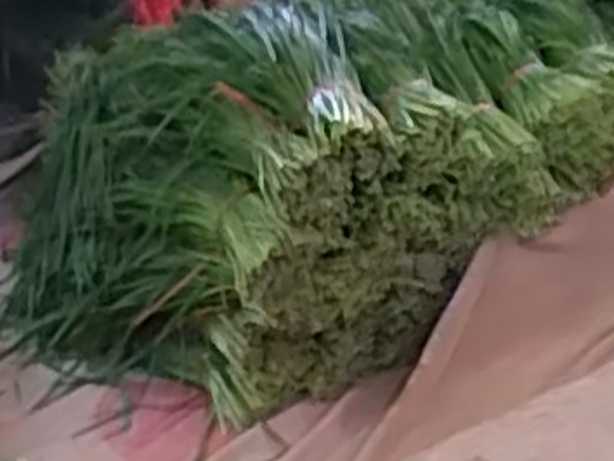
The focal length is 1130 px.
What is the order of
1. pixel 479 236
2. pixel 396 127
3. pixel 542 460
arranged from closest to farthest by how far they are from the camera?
pixel 542 460 < pixel 396 127 < pixel 479 236

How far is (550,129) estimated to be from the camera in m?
1.40

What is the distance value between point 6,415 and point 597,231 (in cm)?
79.6

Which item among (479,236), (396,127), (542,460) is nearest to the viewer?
(542,460)

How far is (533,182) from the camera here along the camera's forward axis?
1.41m

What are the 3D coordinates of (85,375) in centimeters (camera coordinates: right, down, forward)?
(-28.4, 18.8, 148.3)

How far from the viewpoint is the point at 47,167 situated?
171.8cm

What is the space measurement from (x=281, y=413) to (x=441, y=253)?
0.917 feet

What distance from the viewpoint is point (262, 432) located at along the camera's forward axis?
132.7cm

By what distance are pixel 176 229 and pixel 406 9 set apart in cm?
47.2

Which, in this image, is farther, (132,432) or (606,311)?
(606,311)

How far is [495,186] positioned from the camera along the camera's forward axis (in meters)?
1.38

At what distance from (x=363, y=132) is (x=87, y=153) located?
45.3 cm

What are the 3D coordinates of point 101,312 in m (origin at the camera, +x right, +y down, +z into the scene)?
(-0.266, 0.108, 1.497)

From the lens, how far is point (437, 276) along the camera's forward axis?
142.6 cm

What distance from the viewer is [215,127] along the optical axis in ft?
4.42

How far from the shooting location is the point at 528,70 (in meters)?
1.45

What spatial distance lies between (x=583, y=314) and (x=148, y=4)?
87.1 cm

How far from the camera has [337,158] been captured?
1.27 m

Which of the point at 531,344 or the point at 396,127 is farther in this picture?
the point at 531,344

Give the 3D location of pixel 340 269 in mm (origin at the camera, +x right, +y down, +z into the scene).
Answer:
(40, 46, 1339)

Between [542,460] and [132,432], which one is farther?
[132,432]

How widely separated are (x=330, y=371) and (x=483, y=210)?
277 mm
